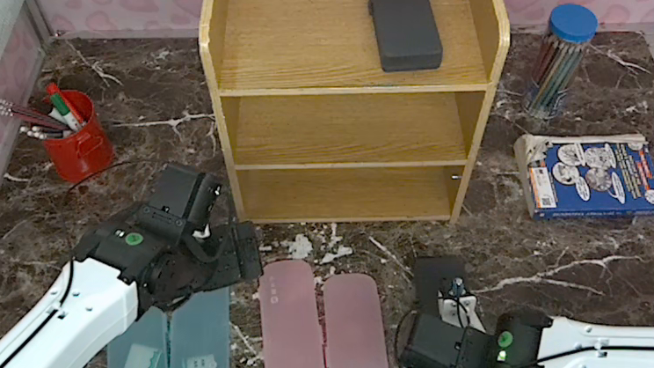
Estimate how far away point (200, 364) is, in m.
0.84
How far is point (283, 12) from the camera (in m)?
0.81
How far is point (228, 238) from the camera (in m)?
0.75
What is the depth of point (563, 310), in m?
0.90
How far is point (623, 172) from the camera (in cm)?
100.7
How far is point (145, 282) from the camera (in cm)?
57.2
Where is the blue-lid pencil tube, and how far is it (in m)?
(573, 26), 0.964 m
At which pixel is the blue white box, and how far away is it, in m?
(562, 175), 1.001 m
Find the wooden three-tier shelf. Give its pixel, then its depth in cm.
(318, 132), 88.6 cm
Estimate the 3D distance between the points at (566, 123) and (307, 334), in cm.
55.7
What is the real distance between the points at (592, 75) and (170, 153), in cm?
74.7
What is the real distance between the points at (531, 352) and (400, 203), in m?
0.41
